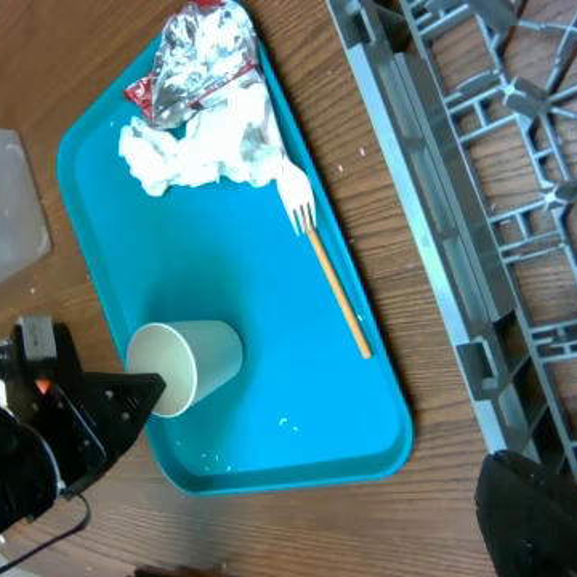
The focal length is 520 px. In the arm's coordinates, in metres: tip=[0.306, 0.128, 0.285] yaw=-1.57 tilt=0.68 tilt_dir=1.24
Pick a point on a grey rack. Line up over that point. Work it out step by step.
Grey rack: pixel (387, 64)
Going straight down, the gripper lands at: (522, 264)
Error right in the image ≈ -0.068 m
Error up in the image ≈ 0.111 m
Image right, in the arm's axes = (cos(yaw), sin(yaw)) = (cos(-1.57), sin(-1.57)) = (0.001, -1.000)
Image up, in the arm's axes = (-sin(yaw), cos(yaw)) = (1.000, 0.001)
Move = error right × image right + error up × image up = -0.068 × (0.001, -1.000) + 0.111 × (1.000, 0.001) = (0.111, 0.068) m
Goal = tip + move = (0.306, 0.128) + (0.111, 0.068) = (0.417, 0.196) m
Distance to move = √(0.111² + 0.068²) = 0.130 m
Lined up to begin with (within 0.02 m)? 0.130 ≥ 0.02, so no
